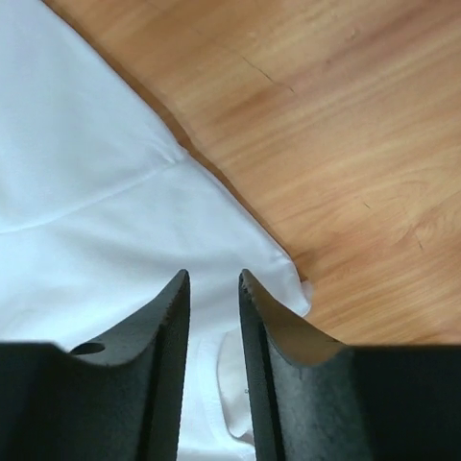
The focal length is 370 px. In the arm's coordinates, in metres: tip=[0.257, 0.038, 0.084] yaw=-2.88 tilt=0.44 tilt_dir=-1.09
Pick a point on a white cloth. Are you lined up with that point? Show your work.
White cloth: at (62, 206)
Where the gripper would land: (228, 213)
Gap right in the picture ≈ -0.098 m
Gap up in the picture ≈ 0.001 m
Picture right, in the arm's axes = (cos(yaw), sin(yaw)) = (cos(-2.88), sin(-2.88)) = (-0.966, -0.259)
Picture up, in the arm's axes = (-sin(yaw), cos(yaw)) = (0.259, -0.966)
Move = gap right · picture right + gap up · picture up = -0.098 · (-0.966, -0.259) + 0.001 · (0.259, -0.966) = (0.095, 0.024) m
New position = tip + move = (0.257, 0.038) + (0.095, 0.024) = (0.352, 0.062) m
Length of the move = √(0.095² + 0.024²) = 0.098 m
Lined up (within 0.02 m)? 0.098 ≥ 0.02, so no
